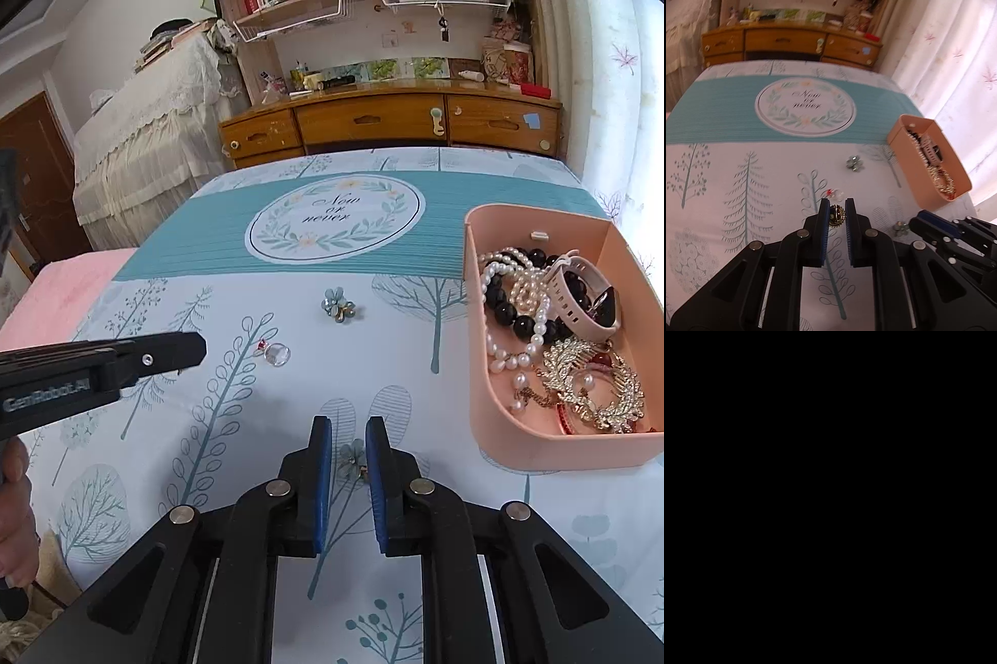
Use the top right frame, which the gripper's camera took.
A straight line from the point at (795,244) to the dark gold-rimmed brooch at (837,216) would be 6.3 cm long.
Taking depth into account, the point at (939,119) and the point at (919,134) are 19.2 cm apart.
Between the point at (808,245) and the point at (840,282), the distance is 10.8 cm.
Seen from the camera, the point at (939,119) lies at a depth of 40.8 cm.
The dark gold-rimmed brooch at (837,216) has a depth from the camera of 12.8 cm.
The straight-line distance between the point at (801,98) and the point at (840,152) is 14.7 cm.
From the viewpoint of this photo, the point at (840,282) is 13.5 cm away.
Of the point at (919,134) and the point at (795,244), nearest the camera position is the point at (795,244).
